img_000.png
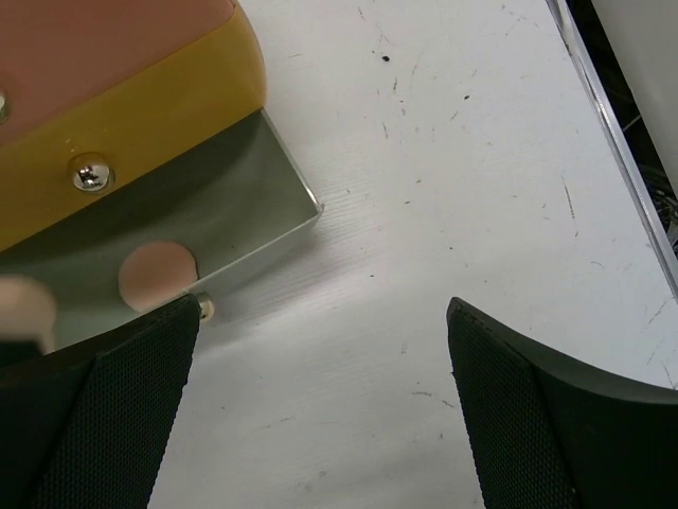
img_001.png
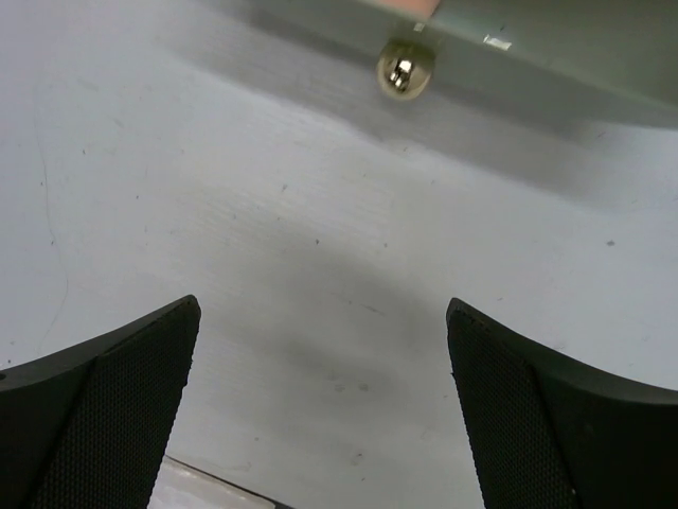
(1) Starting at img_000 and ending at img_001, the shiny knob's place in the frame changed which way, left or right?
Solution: right
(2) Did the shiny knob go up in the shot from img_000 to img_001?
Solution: yes
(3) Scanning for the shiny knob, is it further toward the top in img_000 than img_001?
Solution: no
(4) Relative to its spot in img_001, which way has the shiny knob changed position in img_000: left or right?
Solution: left
